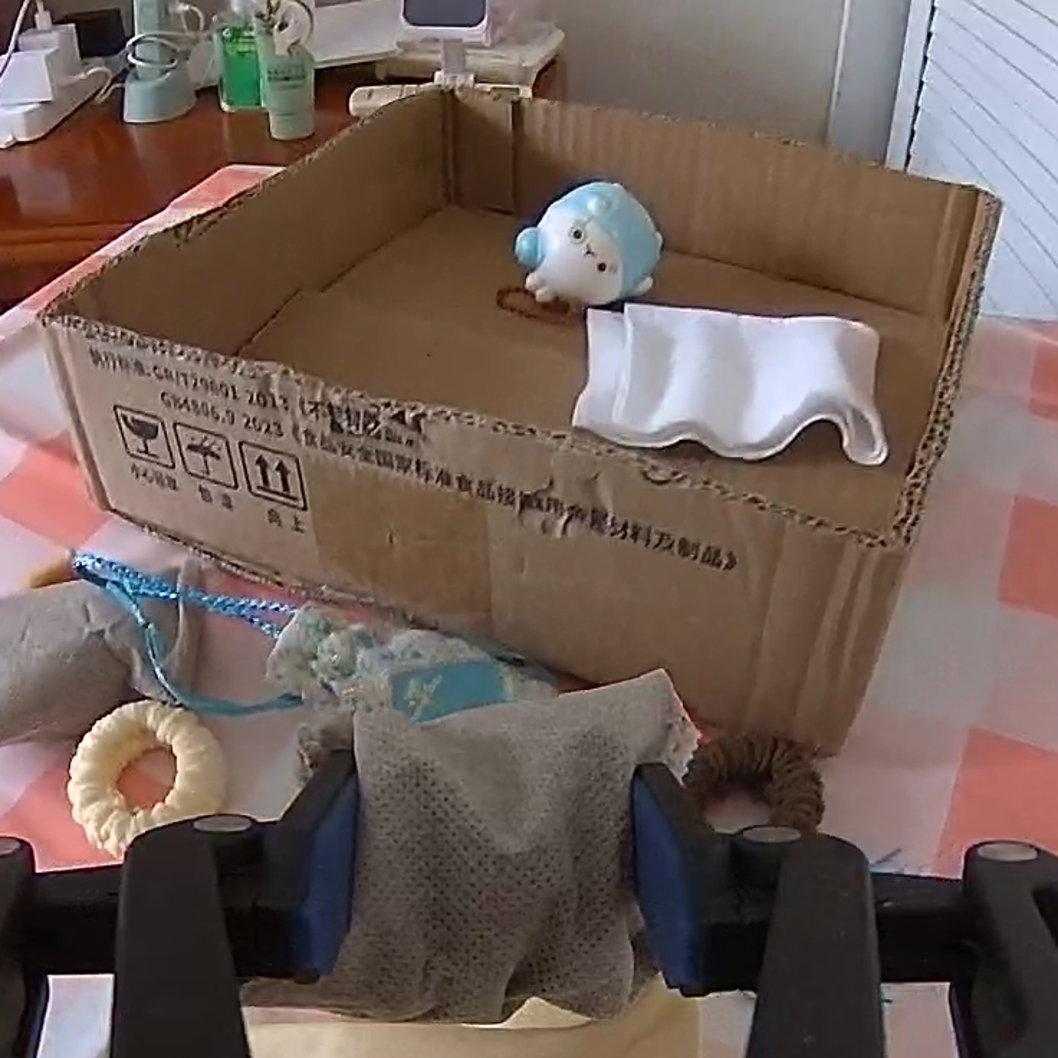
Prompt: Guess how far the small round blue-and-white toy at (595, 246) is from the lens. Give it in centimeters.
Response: About 38.3 cm

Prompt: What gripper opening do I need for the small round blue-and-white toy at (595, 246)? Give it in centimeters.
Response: About 5.2 cm

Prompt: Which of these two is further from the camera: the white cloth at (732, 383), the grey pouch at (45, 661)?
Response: The white cloth

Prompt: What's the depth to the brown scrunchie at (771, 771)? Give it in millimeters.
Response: About 250 mm

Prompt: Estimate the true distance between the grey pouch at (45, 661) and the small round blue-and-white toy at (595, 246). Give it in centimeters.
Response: About 23.9 cm

